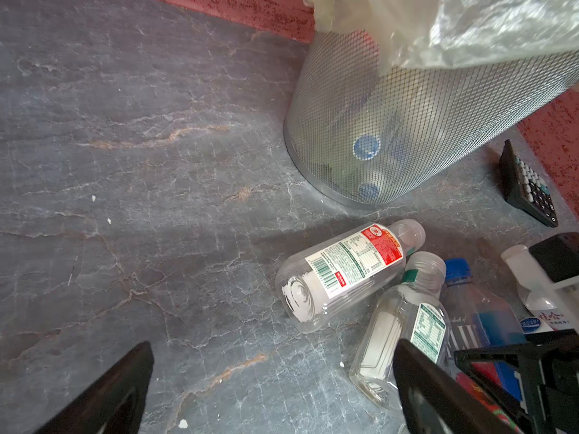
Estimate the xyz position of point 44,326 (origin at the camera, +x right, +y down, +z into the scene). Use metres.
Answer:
(-0.196, 0.082, 0.182)

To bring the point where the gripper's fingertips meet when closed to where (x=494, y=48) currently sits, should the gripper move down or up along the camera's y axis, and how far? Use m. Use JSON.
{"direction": "up", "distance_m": 0.128}

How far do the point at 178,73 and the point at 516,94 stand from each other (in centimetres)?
38.2

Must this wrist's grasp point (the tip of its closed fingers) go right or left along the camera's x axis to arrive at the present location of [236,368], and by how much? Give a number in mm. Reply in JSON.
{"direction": "left", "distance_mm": 41}

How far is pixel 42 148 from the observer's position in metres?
0.235

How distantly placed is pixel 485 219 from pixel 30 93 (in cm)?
67.4

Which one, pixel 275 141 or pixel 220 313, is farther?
pixel 275 141

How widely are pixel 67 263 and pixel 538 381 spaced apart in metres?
0.386

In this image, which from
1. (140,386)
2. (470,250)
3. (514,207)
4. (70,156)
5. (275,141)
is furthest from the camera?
(514,207)

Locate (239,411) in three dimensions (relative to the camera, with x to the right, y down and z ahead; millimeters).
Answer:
(-44, 155, 206)

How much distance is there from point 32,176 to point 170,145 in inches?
5.29

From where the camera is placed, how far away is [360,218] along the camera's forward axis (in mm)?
350

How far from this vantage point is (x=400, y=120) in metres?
0.245

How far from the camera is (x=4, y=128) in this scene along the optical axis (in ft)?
0.754

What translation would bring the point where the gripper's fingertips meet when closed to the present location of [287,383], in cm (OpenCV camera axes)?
(0.5, 9.5, 13.5)

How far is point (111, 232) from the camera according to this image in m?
0.227

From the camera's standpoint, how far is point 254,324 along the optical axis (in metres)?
0.240

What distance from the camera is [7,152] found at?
222mm

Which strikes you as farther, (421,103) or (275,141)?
(275,141)

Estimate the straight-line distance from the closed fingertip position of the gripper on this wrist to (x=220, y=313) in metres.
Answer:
0.156

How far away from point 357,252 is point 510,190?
431mm

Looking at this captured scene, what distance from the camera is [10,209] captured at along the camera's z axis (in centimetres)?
20.4

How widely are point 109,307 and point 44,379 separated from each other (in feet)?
0.189

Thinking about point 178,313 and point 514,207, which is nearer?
point 178,313

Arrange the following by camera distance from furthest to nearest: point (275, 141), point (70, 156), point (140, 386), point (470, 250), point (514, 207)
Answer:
point (514, 207) → point (470, 250) → point (275, 141) → point (70, 156) → point (140, 386)

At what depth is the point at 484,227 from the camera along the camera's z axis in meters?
0.438

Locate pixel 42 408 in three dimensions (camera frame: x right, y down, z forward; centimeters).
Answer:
(-17.8, 12.9, 16.4)
